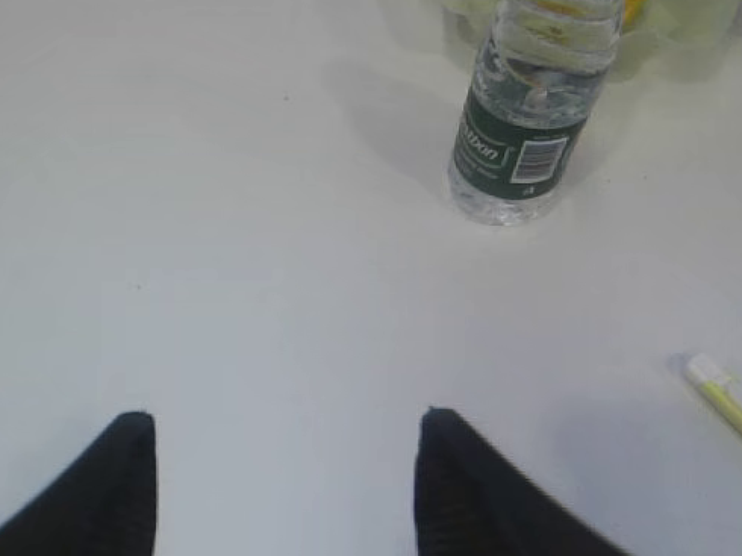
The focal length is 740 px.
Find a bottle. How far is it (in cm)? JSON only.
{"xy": [548, 50], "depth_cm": 31.7}
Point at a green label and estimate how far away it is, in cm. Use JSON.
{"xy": [511, 162], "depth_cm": 36.5}
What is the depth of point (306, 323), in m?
0.383
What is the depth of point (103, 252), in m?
0.412
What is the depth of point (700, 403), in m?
0.353
